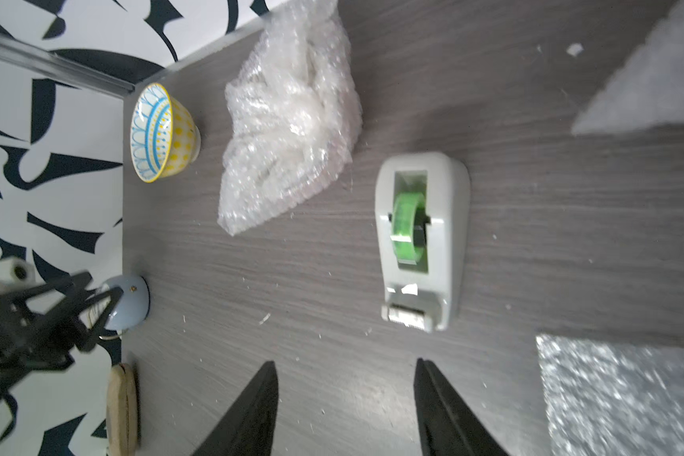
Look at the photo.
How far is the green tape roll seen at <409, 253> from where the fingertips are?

9.1 centimetres

